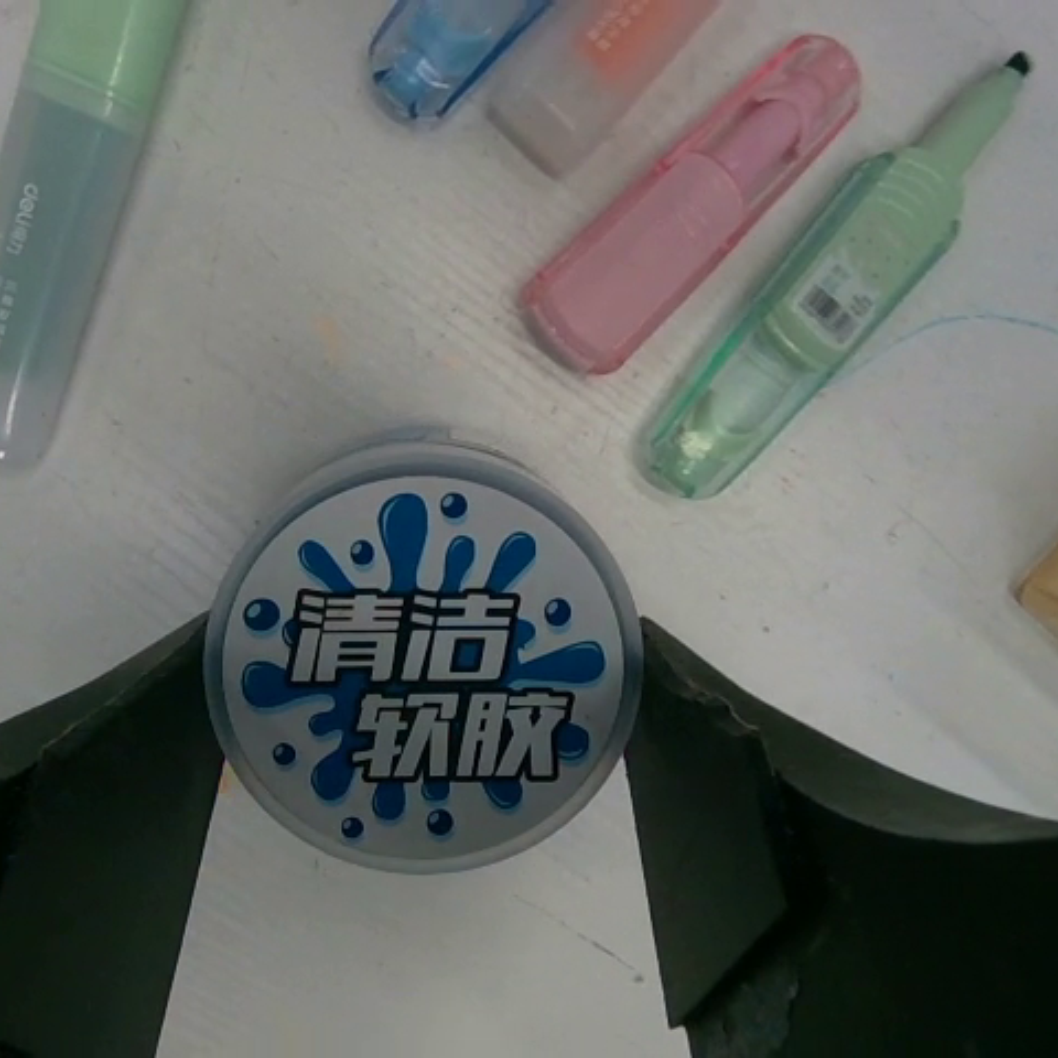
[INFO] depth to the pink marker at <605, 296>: 18.1 cm
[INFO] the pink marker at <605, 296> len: 8.8 cm
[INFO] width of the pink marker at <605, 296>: 2.4 cm
